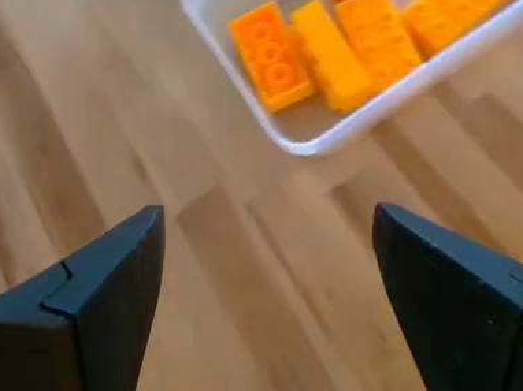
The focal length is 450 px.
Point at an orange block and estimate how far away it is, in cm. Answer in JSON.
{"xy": [260, 30], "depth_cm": 29.0}
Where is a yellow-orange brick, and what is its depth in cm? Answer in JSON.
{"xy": [462, 0], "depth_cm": 25.9}
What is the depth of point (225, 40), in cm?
32.1
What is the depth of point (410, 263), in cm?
8.7
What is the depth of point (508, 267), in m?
0.07
